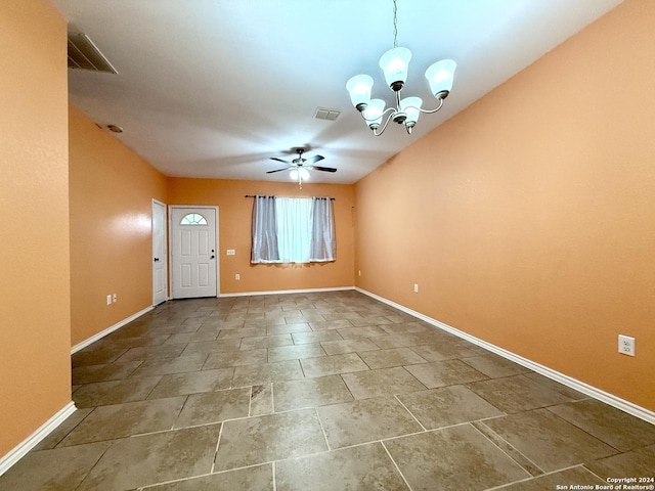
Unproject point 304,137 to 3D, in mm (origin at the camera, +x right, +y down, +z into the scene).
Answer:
(-326, -1529, 3498)

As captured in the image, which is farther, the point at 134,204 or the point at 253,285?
the point at 253,285

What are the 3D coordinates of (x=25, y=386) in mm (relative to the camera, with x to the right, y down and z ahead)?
(-1645, 766, 1344)

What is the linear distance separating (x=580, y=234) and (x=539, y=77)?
1.36 metres

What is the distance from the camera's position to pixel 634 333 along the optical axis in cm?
158

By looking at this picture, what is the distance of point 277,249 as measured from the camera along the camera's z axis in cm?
578

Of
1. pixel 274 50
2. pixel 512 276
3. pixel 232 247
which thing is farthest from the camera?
pixel 232 247

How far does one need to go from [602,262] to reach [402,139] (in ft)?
8.75

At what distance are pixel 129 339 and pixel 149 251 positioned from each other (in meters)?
1.98

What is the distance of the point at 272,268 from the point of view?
5.80m

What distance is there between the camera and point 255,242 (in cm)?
564

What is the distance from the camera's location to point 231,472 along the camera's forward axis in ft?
3.98

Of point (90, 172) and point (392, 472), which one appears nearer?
point (392, 472)

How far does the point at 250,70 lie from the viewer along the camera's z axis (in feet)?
7.06

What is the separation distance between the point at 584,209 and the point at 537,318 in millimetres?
952

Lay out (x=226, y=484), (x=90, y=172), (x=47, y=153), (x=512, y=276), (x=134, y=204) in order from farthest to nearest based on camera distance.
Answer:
(x=134, y=204)
(x=90, y=172)
(x=512, y=276)
(x=47, y=153)
(x=226, y=484)

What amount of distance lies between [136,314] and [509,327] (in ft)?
16.6

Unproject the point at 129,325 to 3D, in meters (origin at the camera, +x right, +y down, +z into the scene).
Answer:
(-2.81, 1.14, 3.51)

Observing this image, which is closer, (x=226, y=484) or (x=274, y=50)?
(x=226, y=484)

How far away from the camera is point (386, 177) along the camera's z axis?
461cm

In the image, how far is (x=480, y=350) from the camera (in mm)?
2572

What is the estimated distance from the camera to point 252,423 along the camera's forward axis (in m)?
1.55

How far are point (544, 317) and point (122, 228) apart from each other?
16.7ft
